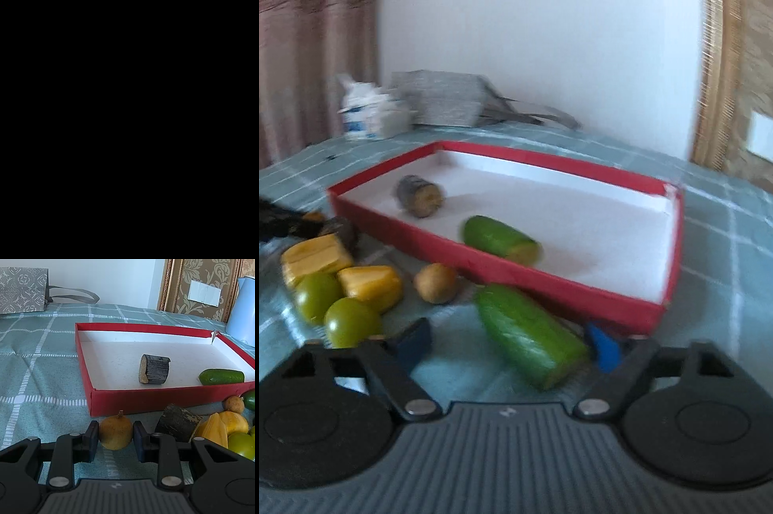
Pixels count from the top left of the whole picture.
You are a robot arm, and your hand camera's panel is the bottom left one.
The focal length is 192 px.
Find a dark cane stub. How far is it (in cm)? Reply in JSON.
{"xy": [155, 373], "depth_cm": 22.4}
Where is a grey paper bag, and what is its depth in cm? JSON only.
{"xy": [2, 289], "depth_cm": 39.0}
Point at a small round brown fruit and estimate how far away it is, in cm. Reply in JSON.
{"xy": [115, 432], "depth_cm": 13.5}
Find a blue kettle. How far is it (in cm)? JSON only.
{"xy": [254, 312], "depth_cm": 47.9}
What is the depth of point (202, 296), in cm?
72.6
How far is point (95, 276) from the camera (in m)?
0.696
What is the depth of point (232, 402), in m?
0.207
